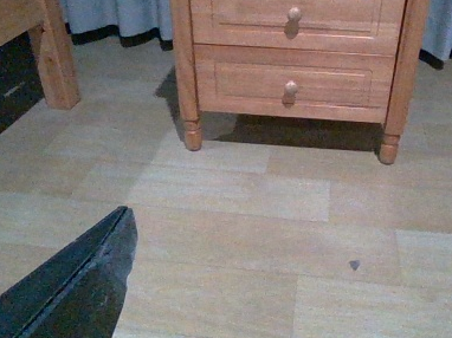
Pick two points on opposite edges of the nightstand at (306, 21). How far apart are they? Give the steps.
Actual span: about 42.8 cm
Endpoints: (172, 15), (422, 28)
Span in pixels = sqrt((422 - 172)^2 + (28 - 15)^2) = 250 px
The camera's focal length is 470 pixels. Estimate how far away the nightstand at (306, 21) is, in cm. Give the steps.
Depth = focal length * actual span / span in pixels = 470 * 42.8 / 250 = 80.5 cm
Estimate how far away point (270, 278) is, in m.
0.730
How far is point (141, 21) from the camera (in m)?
1.331
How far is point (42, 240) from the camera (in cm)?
78.7
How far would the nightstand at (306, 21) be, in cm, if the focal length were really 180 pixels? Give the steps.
Depth = focal length * actual span / span in pixels = 180 * 42.8 / 250 = 30.8 cm
